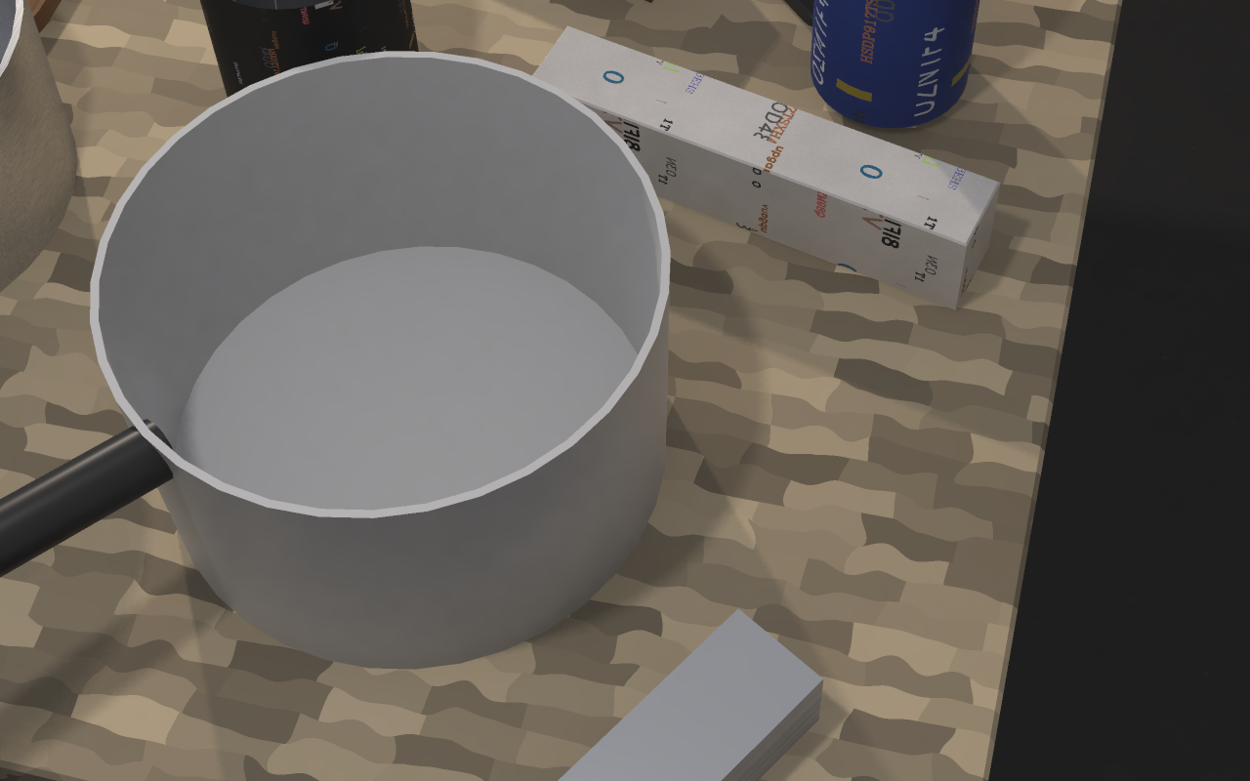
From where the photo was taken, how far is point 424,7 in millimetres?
948

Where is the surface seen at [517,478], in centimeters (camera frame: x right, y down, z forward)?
(-3.5, 2.8, 67.5)

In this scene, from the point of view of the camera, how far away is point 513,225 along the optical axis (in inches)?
33.26

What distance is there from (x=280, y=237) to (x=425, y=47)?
0.472ft

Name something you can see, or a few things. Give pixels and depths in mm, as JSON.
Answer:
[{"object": "box", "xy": [785, 170], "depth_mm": 834}]

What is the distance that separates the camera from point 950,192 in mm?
825

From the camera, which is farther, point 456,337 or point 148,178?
point 456,337

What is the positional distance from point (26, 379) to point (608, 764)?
30.0cm

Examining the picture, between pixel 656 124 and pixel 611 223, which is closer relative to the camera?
pixel 611 223

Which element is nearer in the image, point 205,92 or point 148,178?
point 148,178

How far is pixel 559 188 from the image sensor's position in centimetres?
80.9

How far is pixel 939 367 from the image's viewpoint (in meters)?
0.832

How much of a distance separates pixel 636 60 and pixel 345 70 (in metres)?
0.141

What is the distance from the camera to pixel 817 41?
34.79 inches

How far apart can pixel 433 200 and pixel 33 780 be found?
0.270 metres

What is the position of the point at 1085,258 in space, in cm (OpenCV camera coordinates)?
(42.0, -12.1, 191.7)

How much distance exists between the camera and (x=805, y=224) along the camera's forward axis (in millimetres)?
849

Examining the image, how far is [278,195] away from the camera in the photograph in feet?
2.683
